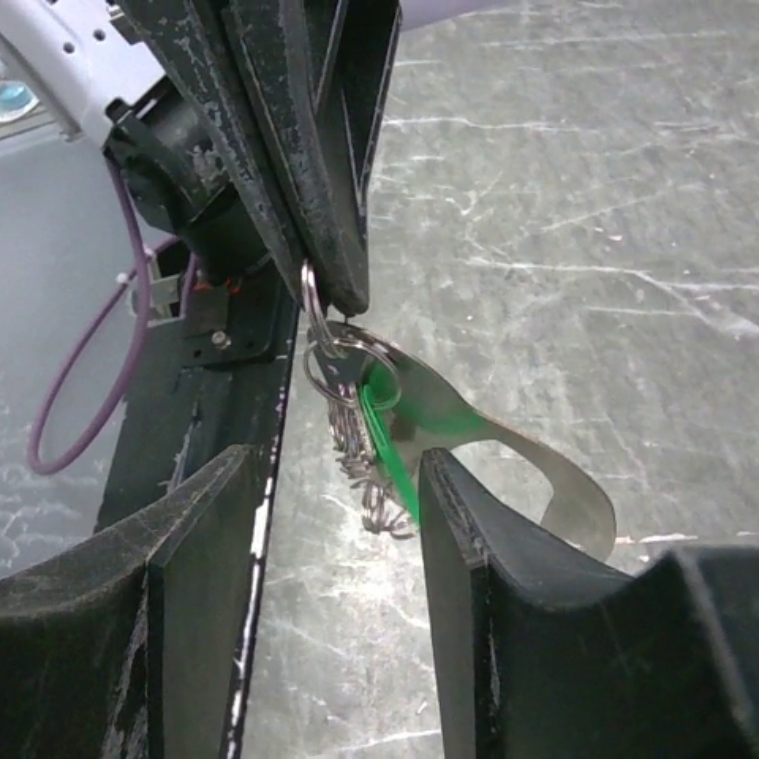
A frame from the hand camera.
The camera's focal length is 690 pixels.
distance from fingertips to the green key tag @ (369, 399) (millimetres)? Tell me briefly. The distance from the fingertips to the green key tag @ (369, 399) is 16 millimetres.
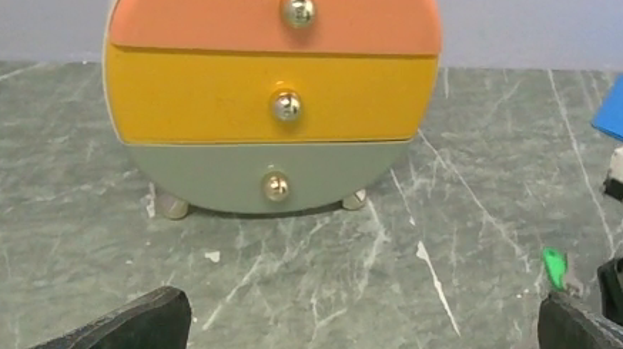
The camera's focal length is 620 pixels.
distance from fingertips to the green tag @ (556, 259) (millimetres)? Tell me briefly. The distance from the fingertips to the green tag @ (556, 259) is 449 millimetres.
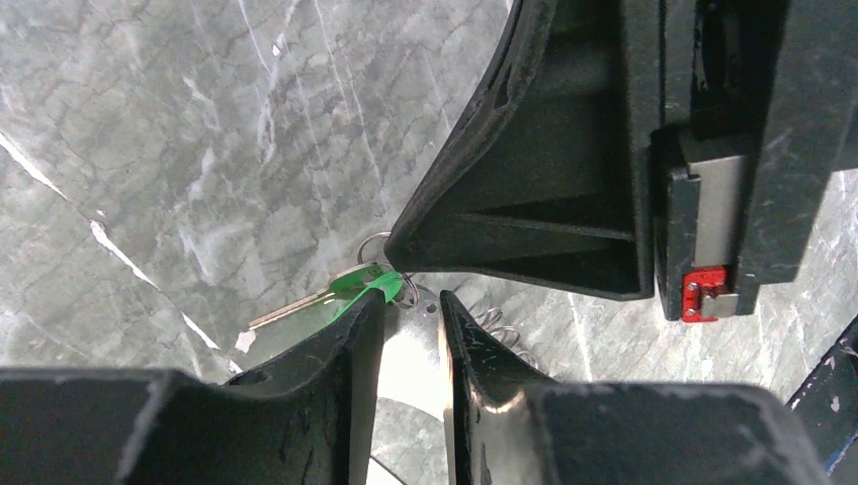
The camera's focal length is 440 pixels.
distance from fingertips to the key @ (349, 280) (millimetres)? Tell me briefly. The distance from the fingertips to the key @ (349, 280) is 29 millimetres.
